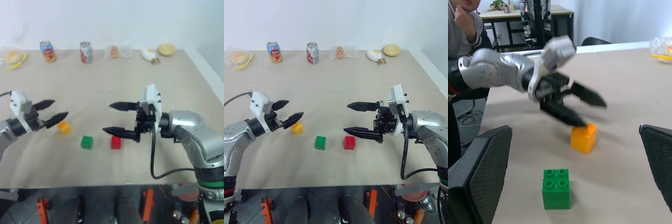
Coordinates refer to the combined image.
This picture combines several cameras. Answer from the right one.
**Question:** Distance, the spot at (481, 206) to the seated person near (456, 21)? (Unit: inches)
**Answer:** About 43.7 inches.

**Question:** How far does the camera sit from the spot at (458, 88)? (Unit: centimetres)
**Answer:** About 31.3 centimetres.

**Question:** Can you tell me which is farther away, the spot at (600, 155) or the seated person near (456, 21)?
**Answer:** The seated person near (456, 21).

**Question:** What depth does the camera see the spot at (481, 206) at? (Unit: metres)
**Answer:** About 0.063 metres.

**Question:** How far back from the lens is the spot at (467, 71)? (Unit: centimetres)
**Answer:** About 29.9 centimetres.

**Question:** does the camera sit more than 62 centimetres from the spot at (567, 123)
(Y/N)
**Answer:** N.

